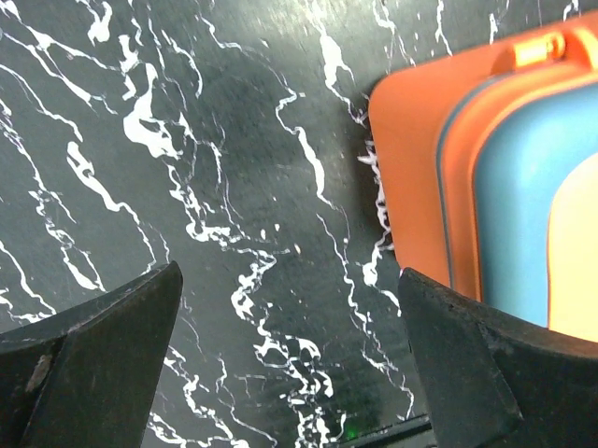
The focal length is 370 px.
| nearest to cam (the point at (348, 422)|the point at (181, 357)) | point at (181, 357) |
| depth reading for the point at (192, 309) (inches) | 11.8 |
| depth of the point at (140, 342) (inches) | 4.4 |
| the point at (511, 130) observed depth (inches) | 3.9 |
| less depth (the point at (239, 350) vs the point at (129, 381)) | point at (129, 381) |
